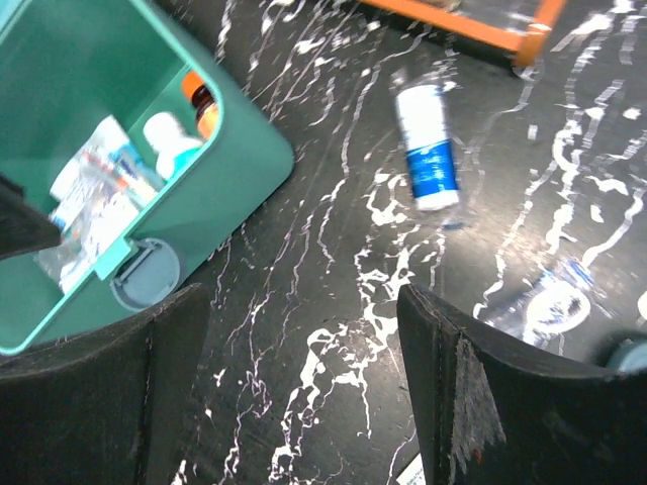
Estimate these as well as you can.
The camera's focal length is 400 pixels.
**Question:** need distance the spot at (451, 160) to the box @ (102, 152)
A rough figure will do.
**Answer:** 28cm.

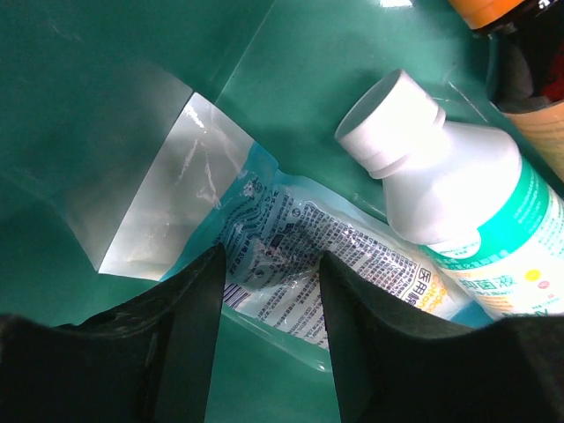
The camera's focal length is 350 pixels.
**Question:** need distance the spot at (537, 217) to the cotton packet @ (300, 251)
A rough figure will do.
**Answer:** 8cm.

